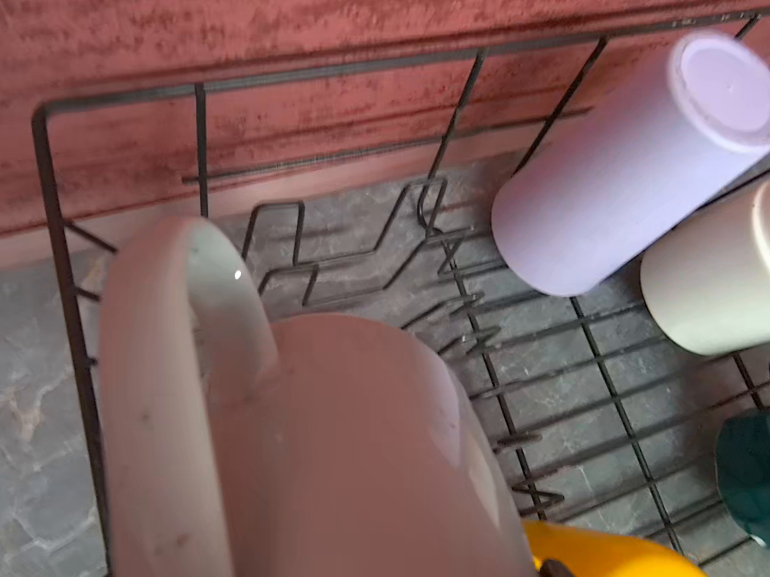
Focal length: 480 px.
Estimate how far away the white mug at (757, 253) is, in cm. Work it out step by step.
Real size ≈ 8.4 cm
Opposite edges: (752, 185), (765, 342)
Size in pixels = √((765 − 752)² + (342 − 185)²) = 158 px
Depth = focal length × real size / size in pixels = 480 × 8.4 / 158 = 25.5 cm
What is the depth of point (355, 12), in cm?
23.4
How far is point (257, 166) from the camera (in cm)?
31.0
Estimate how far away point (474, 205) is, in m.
0.35
